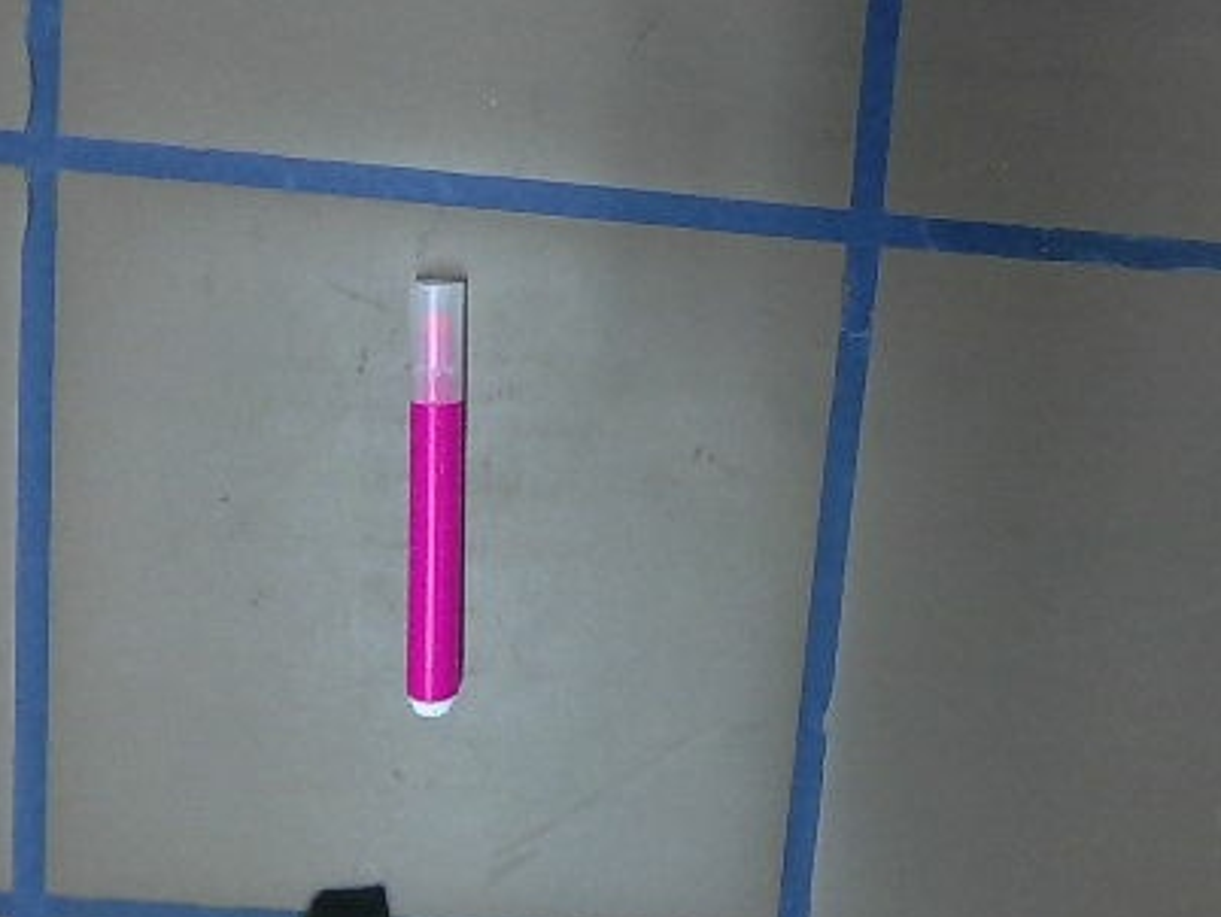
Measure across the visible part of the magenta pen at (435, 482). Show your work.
Physical span ≈ 13.0 cm
Opposite edges: (435, 277), (435, 715)
Apparent span = 715 − 277 = 438 px
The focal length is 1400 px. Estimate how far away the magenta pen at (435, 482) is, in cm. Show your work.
Distance = focal length × physical span ÷ apparent span = 1400 × 13.0 ÷ 438 = 41.6 cm
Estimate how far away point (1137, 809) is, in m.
0.448
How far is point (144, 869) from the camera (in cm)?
43.1
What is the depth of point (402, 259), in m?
0.402
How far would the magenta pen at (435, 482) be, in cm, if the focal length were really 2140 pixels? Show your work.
Distance = focal length × physical span ÷ apparent span = 2140 × 13.0 ÷ 438 = 63.5 cm
